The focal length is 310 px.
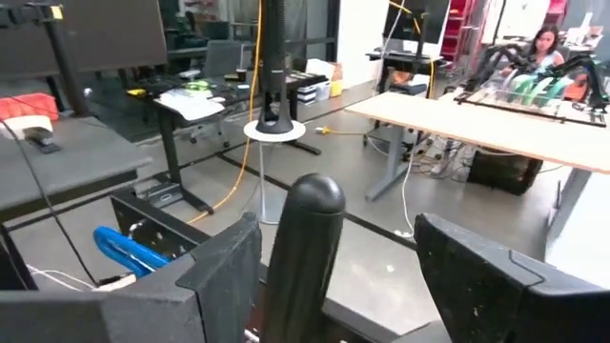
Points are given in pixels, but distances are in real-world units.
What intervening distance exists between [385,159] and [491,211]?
107.3cm

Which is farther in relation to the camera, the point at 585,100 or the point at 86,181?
the point at 585,100

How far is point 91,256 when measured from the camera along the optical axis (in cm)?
183.0

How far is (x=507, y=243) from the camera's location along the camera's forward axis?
81.07 inches

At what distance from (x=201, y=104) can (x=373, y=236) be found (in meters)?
1.440

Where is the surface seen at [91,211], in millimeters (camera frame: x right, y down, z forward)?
(-1595, 287, 2218)

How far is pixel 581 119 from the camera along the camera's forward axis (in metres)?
2.106

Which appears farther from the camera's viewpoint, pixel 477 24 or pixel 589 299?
pixel 477 24

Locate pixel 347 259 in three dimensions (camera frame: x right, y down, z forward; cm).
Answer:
(22.5, 53.6, 189.4)

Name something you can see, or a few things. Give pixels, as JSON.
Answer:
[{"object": "black screwdriver", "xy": [305, 242]}]

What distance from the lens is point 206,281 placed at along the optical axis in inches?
2.44

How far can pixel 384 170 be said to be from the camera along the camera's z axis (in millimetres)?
2931

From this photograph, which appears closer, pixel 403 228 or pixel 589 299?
pixel 589 299

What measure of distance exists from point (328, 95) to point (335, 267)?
136.71 inches

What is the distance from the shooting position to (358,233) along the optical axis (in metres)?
2.117

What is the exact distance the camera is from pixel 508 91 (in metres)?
2.293

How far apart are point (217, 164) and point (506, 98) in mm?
2490

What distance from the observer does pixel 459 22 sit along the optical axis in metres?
5.208
